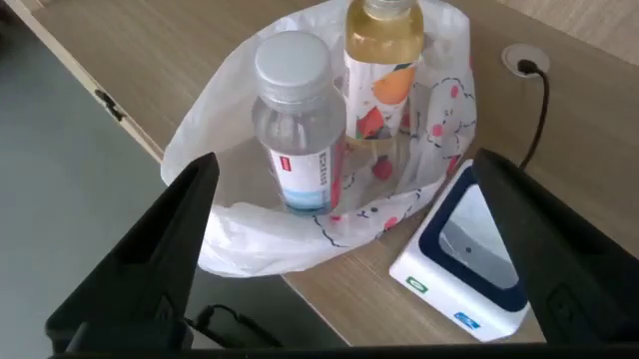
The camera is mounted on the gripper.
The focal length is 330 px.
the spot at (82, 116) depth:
108.0 centimetres
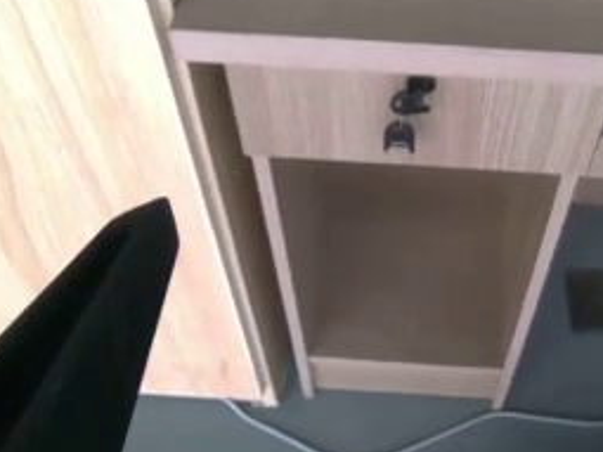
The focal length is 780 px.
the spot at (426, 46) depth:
45.1 centimetres
